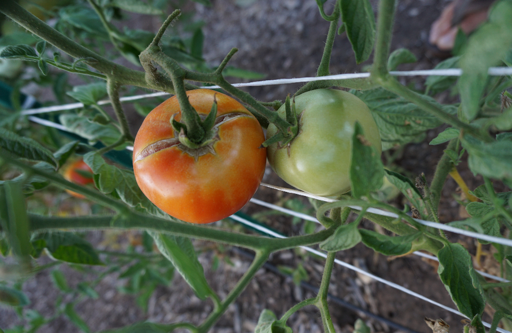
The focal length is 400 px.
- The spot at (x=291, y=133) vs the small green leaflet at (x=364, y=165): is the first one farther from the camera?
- yes
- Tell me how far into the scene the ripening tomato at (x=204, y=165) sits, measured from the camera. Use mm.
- Maybe 225 millimetres.
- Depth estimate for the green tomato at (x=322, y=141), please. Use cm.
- That's 21.8 centimetres.
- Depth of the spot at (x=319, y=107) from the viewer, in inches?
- Maybe 8.9 inches.
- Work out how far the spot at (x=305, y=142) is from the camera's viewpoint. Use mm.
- Somewhere near 223 millimetres.
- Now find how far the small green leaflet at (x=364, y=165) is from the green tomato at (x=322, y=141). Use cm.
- Roughly 3.7 centimetres.
